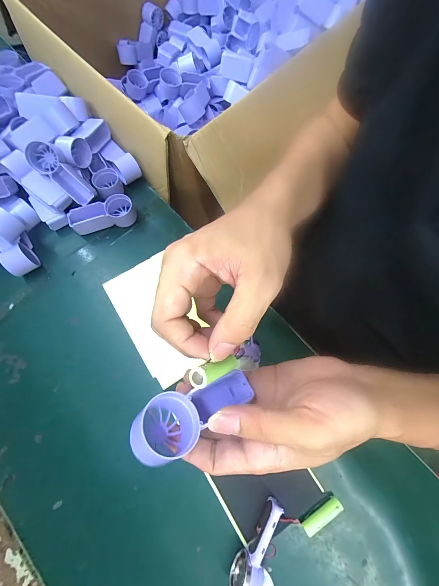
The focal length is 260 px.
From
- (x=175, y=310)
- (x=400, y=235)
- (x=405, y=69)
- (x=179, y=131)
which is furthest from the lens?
(x=179, y=131)

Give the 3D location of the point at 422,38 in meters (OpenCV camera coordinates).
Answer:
(0.138, -0.172, 0.173)

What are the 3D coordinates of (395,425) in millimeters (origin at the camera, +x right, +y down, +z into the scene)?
(130, 98, 189)

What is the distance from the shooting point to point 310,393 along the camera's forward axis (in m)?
0.172

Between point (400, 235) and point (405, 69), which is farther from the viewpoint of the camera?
point (400, 235)

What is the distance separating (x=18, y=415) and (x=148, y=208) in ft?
1.104

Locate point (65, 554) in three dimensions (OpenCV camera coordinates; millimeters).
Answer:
(-170, 289, 283)

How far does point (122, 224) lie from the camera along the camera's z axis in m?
0.403

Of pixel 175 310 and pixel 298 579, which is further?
pixel 298 579

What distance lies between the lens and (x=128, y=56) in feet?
1.985

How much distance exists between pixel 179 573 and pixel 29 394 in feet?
0.897

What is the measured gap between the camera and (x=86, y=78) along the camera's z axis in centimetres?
36.4

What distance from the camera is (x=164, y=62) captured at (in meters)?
0.538

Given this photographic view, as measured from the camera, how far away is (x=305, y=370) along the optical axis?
215mm

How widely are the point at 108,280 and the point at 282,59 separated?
0.443 metres

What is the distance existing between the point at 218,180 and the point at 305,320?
22.8cm

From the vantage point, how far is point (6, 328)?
1.157ft

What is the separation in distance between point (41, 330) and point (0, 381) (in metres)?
0.076

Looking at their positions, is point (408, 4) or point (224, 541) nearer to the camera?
point (408, 4)

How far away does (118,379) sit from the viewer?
13.28 inches

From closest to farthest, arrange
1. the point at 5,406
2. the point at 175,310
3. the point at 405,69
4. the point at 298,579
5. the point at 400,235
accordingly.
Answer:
the point at 175,310 < the point at 405,69 < the point at 400,235 < the point at 298,579 < the point at 5,406

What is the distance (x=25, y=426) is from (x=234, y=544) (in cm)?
28.5

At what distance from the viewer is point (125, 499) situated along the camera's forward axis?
0.980 feet
